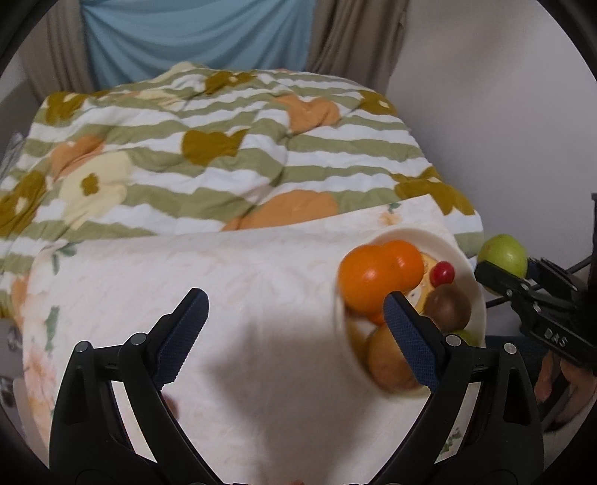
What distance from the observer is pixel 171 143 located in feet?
1.71

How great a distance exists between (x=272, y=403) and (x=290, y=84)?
100.4 cm

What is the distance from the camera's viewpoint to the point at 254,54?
1008 millimetres

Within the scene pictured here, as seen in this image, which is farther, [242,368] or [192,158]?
[192,158]

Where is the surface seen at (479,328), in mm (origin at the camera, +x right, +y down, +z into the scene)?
(218, 120, 189)

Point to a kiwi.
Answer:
(448, 308)

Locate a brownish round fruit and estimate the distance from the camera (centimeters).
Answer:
[388,364], 14.3 centimeters

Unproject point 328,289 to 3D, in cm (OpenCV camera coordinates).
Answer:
(3.2, 6.4, 23.2)

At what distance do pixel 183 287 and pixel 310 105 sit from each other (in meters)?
0.72

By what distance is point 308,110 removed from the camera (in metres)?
0.69

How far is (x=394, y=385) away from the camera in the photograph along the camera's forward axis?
0.448 ft

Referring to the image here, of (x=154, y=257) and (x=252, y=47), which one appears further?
(x=252, y=47)

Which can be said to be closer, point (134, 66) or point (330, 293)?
point (330, 293)

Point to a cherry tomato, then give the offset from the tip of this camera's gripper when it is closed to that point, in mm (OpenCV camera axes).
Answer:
[442, 272], offset (170, 17, 95)

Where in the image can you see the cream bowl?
(468, 272)

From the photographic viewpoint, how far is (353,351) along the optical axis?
176 mm

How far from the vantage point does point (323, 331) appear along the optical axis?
20.8 centimetres

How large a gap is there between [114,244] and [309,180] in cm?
44.3

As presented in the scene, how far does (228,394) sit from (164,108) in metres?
0.88

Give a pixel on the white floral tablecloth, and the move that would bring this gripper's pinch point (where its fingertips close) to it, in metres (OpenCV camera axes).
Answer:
(231, 291), offset (-0.065, 0.029, 0.087)

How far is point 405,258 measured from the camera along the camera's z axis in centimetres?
20.5

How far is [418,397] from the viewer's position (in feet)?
0.49
